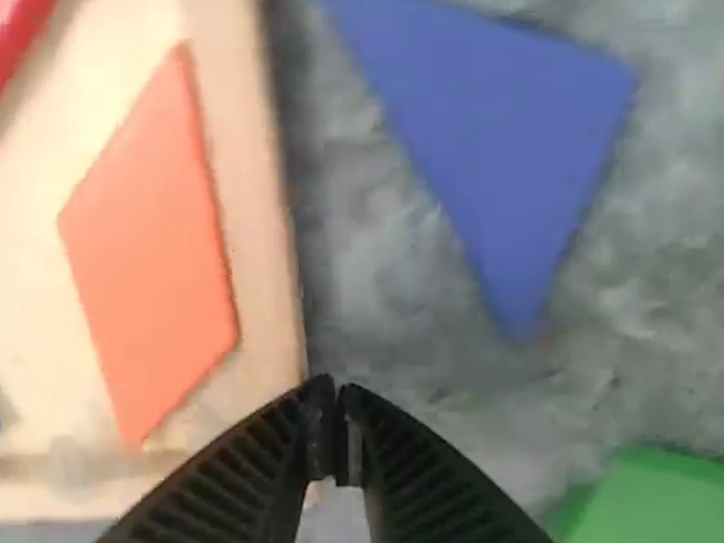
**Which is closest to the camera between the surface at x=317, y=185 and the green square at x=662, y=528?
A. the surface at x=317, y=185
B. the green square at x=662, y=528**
A

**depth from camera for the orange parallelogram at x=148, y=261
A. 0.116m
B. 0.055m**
A

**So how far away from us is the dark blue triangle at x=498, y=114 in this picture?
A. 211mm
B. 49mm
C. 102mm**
C

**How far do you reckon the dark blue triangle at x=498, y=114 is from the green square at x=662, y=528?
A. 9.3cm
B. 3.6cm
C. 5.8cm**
A

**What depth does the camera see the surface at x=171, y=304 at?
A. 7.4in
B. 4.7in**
B

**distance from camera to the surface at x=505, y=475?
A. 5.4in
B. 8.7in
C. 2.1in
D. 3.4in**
A

